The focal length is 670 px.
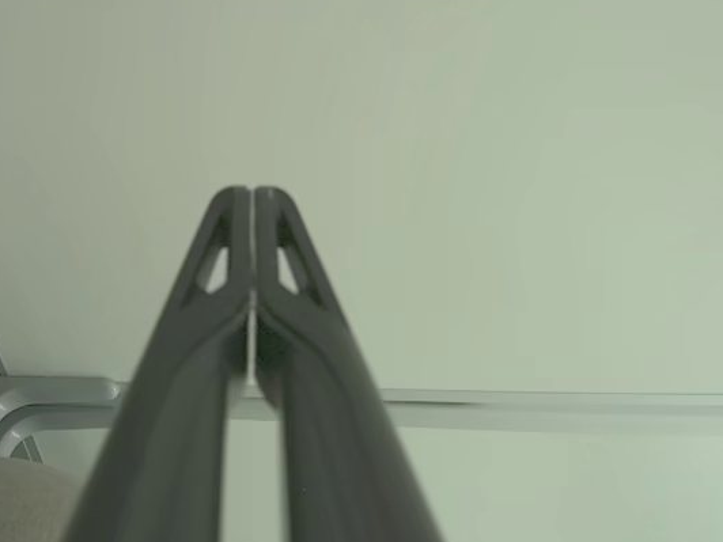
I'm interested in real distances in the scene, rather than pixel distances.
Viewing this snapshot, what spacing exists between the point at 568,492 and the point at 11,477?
0.735m

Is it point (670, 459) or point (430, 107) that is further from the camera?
point (670, 459)

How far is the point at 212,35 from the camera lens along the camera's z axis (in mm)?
563

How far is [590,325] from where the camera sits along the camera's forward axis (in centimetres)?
82.0

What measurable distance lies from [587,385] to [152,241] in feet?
1.812

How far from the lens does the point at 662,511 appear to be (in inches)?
41.18

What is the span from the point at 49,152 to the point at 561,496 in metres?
0.827

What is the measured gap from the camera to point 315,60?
58.8 centimetres

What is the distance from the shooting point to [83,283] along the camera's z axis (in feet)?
2.477

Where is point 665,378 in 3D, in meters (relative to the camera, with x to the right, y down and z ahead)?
(0.352, 0.121, 0.881)

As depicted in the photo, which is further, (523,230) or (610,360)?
(610,360)

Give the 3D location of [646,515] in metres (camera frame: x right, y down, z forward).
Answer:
(0.387, 0.332, 1.053)

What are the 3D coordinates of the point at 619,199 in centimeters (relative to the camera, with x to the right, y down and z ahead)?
(24.6, -7.4, 69.4)

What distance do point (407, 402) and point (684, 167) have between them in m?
0.439

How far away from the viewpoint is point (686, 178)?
67.7cm

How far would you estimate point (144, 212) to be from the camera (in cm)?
69.2

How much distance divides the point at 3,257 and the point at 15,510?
276 millimetres

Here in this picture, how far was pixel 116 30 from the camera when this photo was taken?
551 mm

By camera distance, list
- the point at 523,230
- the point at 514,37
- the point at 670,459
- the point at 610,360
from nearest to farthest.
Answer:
the point at 514,37
the point at 523,230
the point at 610,360
the point at 670,459

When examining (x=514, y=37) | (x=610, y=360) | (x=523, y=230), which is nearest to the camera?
(x=514, y=37)

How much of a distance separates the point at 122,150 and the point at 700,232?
0.581 metres

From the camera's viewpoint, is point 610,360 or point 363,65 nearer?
point 363,65

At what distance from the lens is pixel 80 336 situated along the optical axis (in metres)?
0.815
